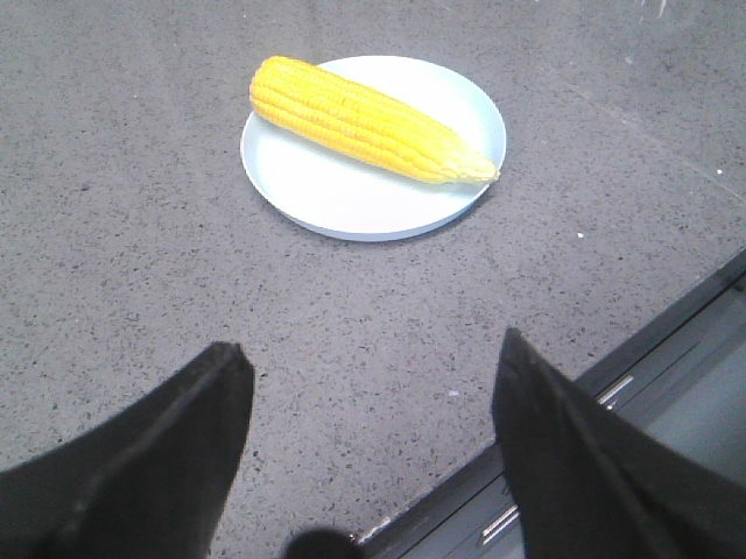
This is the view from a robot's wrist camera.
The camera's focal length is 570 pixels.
the corn @ <335, 111> length estimate: 17.9 cm
the corn @ <335, 111> real width: 4.4 cm
